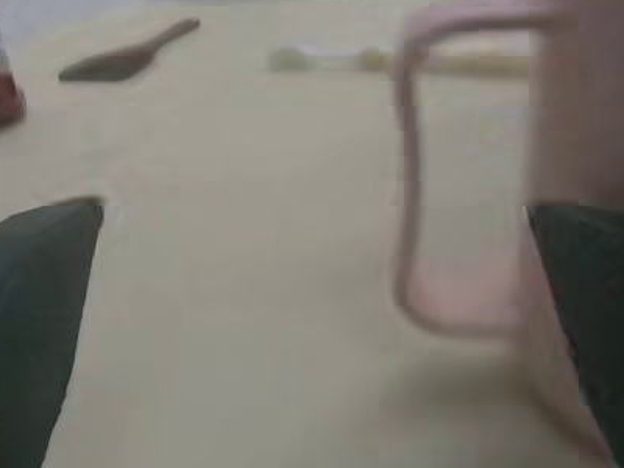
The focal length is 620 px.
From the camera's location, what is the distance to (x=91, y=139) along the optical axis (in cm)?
34.6

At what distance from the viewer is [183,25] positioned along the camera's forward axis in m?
0.649

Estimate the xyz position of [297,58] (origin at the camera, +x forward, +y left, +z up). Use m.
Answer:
(0.441, 0.011, 0.128)

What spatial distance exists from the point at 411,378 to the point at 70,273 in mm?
92

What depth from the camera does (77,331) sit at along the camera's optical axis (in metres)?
0.087

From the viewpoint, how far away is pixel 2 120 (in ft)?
1.237

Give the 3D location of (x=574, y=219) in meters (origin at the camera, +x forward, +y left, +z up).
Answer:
(0.090, -0.038, 0.002)

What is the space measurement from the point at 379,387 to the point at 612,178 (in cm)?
7.6

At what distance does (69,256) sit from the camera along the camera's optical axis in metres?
0.085

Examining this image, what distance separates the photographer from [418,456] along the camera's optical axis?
0.133 meters

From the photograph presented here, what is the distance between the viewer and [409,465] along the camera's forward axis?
13.2 centimetres

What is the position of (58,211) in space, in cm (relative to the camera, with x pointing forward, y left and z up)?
(8.6, 3.6, 0.3)

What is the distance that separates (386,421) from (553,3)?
93 mm

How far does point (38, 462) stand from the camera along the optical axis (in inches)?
2.86

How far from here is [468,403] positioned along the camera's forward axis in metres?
0.145

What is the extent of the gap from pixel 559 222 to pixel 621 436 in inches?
1.21
